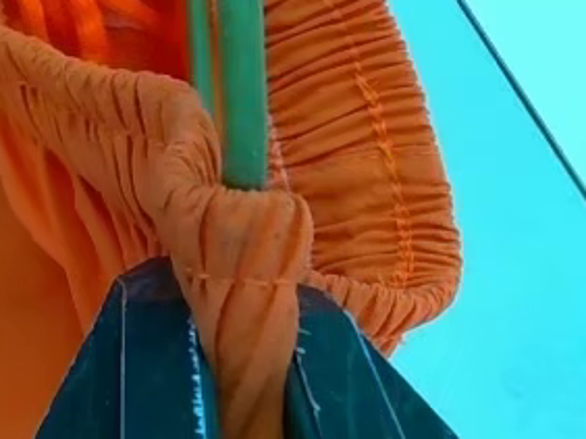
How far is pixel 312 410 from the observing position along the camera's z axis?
0.224ft

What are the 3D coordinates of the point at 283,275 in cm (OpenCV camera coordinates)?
(-0.1, 0.5, 7.6)

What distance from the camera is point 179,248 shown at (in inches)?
3.03

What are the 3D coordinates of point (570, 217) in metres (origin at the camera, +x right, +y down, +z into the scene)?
(0.096, -0.001, 0.309)

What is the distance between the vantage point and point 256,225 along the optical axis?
0.247 feet

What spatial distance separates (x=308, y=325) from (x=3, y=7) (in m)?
0.09

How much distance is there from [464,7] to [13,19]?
226mm

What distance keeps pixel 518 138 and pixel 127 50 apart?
0.20m

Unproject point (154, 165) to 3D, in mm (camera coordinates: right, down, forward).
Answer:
(-15, -6, 87)

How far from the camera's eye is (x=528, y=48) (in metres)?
0.34

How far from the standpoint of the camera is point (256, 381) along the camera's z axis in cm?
7.3

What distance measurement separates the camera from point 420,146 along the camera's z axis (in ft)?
0.46

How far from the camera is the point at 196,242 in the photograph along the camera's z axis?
7.6 cm

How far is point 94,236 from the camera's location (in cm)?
12.2

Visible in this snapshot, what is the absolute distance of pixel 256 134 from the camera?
8.3cm

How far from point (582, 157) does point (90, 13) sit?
23.3 cm

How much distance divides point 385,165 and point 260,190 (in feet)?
0.20

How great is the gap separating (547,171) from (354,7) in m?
0.19
